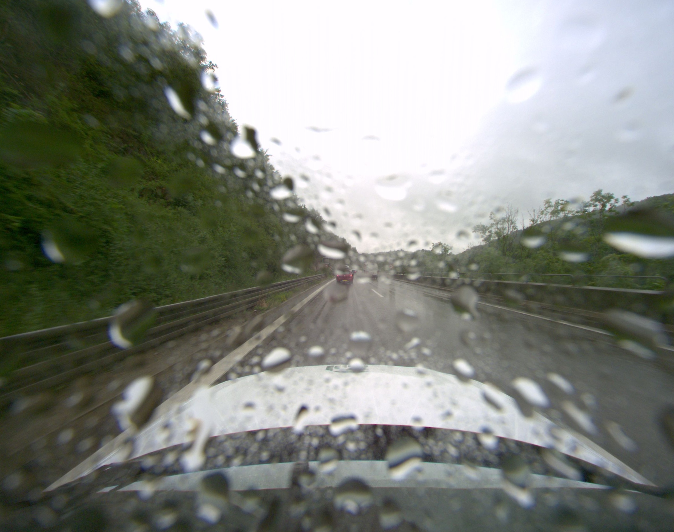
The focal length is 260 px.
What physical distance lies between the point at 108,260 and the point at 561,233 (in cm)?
3140

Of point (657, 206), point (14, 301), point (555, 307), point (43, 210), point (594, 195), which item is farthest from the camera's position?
point (594, 195)

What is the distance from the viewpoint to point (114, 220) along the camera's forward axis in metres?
6.42

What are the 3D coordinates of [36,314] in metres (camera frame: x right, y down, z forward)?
(-5.15, 0.82, 4.55)

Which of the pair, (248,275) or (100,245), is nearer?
(100,245)

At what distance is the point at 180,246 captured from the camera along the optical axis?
8.41 meters

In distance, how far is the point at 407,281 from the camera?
4697cm

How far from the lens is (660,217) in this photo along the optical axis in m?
15.5

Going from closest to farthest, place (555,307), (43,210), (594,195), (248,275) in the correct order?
(43,210), (555,307), (248,275), (594,195)

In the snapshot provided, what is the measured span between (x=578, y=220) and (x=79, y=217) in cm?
3274

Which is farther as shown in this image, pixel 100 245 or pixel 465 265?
pixel 465 265

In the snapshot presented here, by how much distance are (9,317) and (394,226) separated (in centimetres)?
4638

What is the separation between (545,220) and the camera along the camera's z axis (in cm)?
2300

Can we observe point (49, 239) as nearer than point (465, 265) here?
Yes

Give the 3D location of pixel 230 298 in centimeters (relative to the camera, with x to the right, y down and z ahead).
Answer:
(-305, 94, 750)

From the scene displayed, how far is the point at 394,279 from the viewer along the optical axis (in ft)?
156

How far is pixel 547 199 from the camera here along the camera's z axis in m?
22.9

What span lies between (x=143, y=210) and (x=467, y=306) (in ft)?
57.8

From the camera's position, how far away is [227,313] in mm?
7131

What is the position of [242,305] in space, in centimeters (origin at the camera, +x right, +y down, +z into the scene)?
(-298, 123, 817)

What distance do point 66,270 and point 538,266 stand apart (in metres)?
23.4

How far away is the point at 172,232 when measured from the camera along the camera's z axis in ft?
29.2

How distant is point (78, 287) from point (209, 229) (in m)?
6.99
